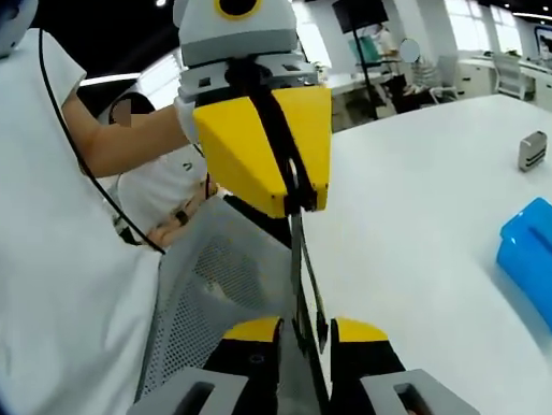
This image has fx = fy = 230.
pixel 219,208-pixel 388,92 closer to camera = pixel 219,208
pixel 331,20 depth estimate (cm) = 332.3
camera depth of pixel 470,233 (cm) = 23.2
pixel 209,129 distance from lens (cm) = 8.3
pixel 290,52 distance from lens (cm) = 12.9
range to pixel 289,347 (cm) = 22.7
